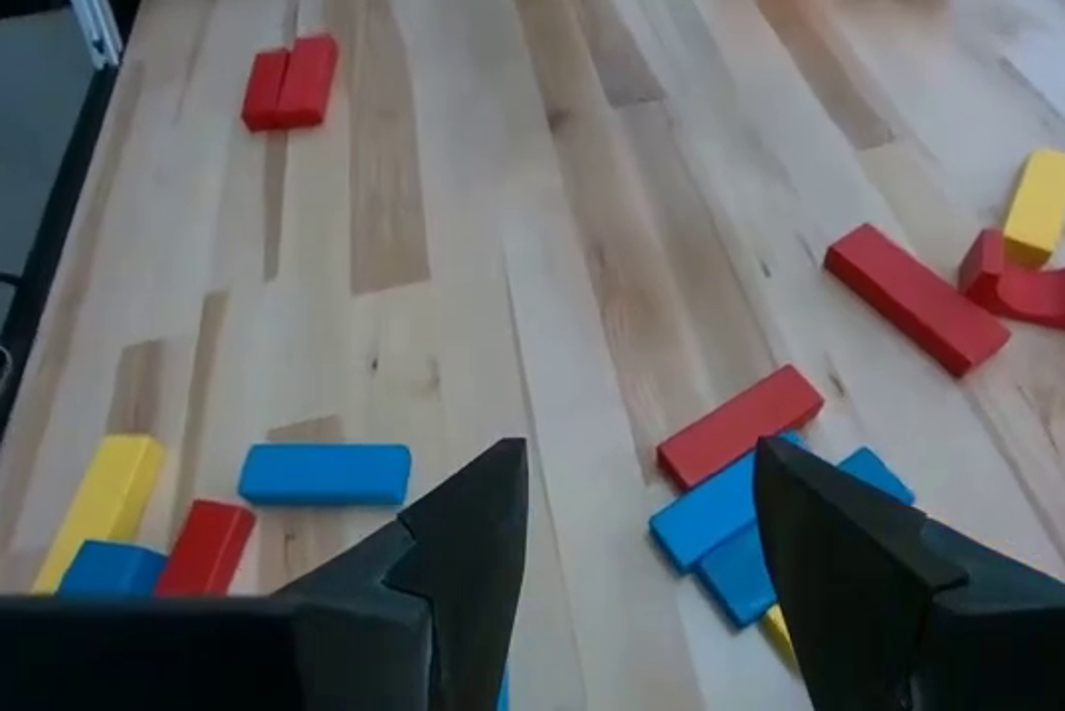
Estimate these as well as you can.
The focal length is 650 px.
Pick the item nearer the photo's right edge: the blue block at (297, 474) or the yellow block at (103, 513)? Answer: the blue block
With the origin at the red block at (776, 405) and x increasing to the left in the image, is the yellow block at (103, 513)'s x coordinate positive or negative? Answer: positive
Turning the picture a quarter turn clockwise, is the blue block at (297, 474) then above or below the red block at (776, 405)? Answer: above
With a gradient filter shading the lower part of the frame, which of the red block at (776, 405) or the yellow block at (103, 513) receives heavier shading? Answer: the yellow block
